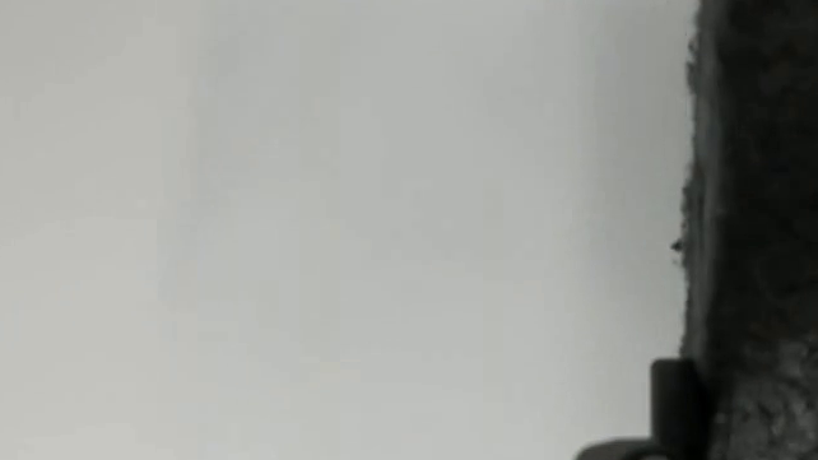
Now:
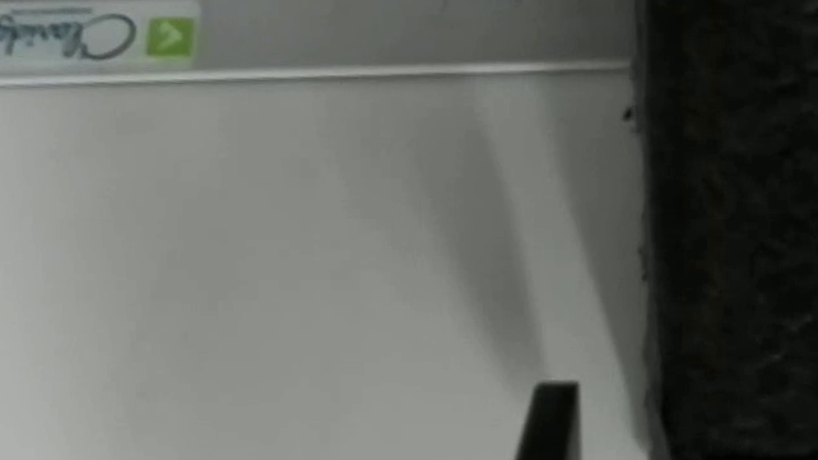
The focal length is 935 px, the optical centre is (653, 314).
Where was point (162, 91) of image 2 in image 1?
out of view
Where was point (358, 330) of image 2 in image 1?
[349, 55]
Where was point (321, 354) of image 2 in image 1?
[326, 63]
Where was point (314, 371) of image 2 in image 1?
[319, 71]
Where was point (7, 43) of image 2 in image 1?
out of view
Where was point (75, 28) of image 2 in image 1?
out of view
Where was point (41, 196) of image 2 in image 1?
out of view
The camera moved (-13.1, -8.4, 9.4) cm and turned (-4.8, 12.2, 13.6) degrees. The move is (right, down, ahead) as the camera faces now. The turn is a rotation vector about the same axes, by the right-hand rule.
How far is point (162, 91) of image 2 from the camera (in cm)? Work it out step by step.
Same point in image 1: out of view, so can't triangulate
Estimated depth ≈ 20.4 cm
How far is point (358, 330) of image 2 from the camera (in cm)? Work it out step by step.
Same point in image 1: (349, 55)
Lens distortion: small
Corrected for the turn = (349, 55) rotated by (4.8, -12.2, -13.6) degrees = (26, 52)
Disparity in x = 26 − 358 = -332 px
Pixels from centre = 26 − 653 = -627 px
Depth = (focal length × move right − pixels from centre × move ahead) ÷ disparity = (935 × (-13.1) − (-627) × 9.4) ÷ (-332) = (-12248.5 − (-5893.8)) ÷ (-332) = -6354.7 ÷ (-332) = 19.1 cm
